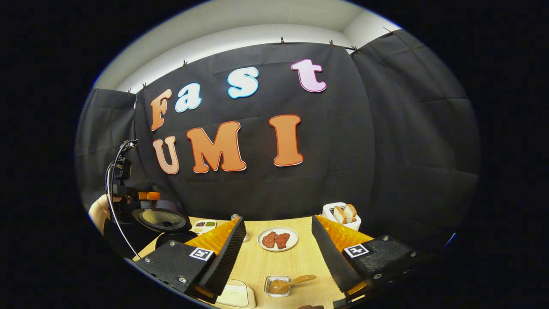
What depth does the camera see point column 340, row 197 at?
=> Along the camera's viewing axis, point column 340, row 197 is 774 mm out.
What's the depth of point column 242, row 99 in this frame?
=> The camera depth at point column 242, row 99 is 685 mm.
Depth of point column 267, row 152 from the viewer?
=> The distance from the camera to point column 267, row 152 is 737 mm.
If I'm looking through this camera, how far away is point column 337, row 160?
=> Relative to the camera, point column 337, row 160 sits at a depth of 736 mm.
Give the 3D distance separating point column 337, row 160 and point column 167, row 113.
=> In the real scene, point column 337, row 160 and point column 167, row 113 are separated by 1192 mm, point to point.
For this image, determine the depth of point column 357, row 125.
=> The camera sees point column 357, row 125 at a depth of 696 mm.
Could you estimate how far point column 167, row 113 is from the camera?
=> Seen from the camera, point column 167, row 113 lies at a depth of 690 mm.
